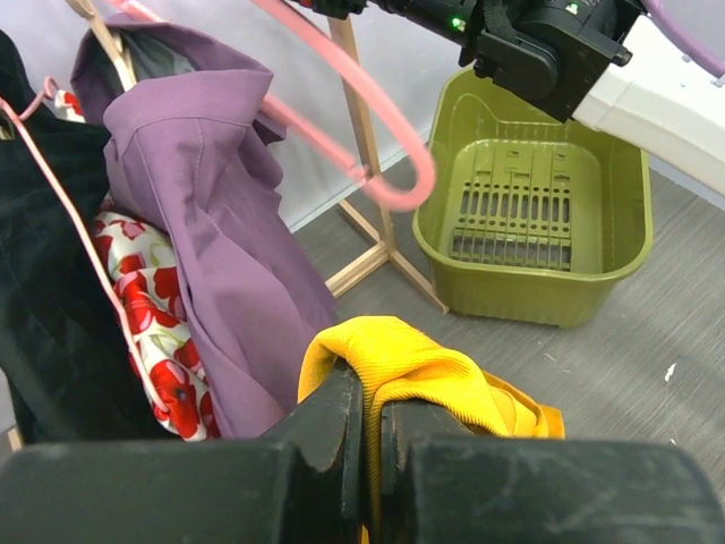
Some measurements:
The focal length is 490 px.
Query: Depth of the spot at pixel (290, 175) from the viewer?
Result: approx. 80.4 cm
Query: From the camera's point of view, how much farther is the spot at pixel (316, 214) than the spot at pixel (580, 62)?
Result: approx. 58.4 cm
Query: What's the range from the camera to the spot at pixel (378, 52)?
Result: approx. 76.6 cm
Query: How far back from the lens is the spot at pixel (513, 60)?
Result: approx. 29.3 cm
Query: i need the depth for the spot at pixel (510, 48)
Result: approx. 28.7 cm
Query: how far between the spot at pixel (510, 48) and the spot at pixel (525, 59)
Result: approx. 1.1 cm
